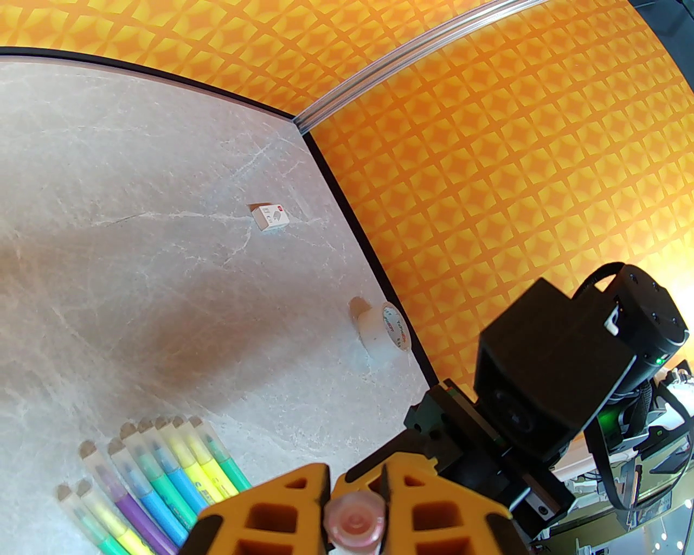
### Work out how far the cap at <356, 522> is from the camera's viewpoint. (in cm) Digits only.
6.6

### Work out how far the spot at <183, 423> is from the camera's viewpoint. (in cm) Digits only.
25.4

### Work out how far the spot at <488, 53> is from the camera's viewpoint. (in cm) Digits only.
60.3

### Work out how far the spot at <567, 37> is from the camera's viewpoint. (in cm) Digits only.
51.6

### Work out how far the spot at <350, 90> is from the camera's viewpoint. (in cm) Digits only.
71.9

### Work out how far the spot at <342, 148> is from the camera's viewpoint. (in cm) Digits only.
77.6

